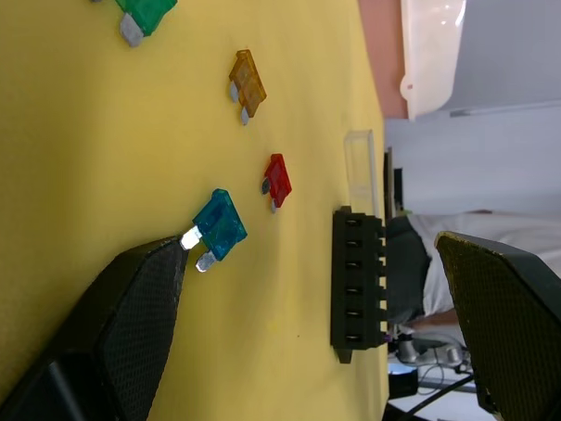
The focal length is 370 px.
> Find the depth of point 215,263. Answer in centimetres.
10.5
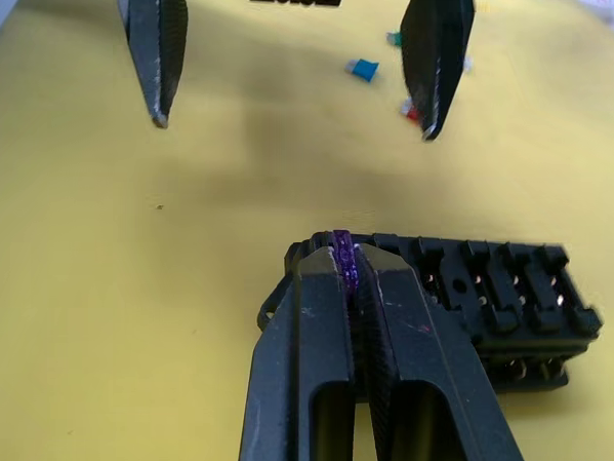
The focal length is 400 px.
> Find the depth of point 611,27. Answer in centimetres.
39.7
